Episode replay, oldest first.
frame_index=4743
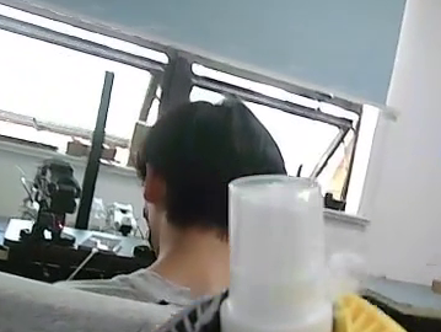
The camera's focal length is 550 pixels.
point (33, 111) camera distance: 241 cm
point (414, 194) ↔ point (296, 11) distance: 105 cm
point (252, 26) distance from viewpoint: 236 cm
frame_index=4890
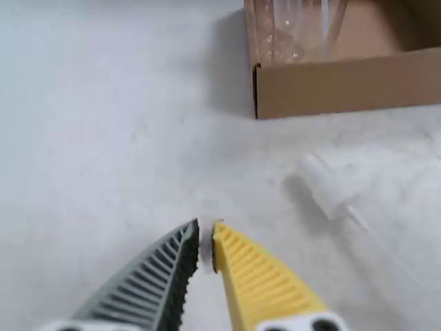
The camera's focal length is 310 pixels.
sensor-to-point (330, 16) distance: 32 cm
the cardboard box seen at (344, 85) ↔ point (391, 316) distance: 16 cm
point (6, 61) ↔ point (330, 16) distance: 34 cm
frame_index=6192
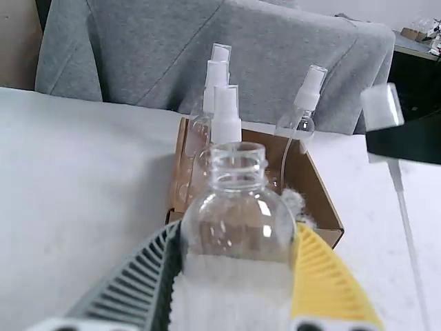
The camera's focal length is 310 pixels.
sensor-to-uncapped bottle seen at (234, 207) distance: 11 cm
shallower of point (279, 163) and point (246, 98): point (279, 163)
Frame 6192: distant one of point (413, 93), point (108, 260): point (413, 93)
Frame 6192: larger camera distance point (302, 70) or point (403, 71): point (403, 71)
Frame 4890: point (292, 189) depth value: 22 cm
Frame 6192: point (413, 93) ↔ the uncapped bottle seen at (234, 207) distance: 241 cm
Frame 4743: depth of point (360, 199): 259 cm
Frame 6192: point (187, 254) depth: 11 cm
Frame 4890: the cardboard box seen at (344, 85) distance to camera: 24 cm
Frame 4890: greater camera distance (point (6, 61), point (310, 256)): point (6, 61)
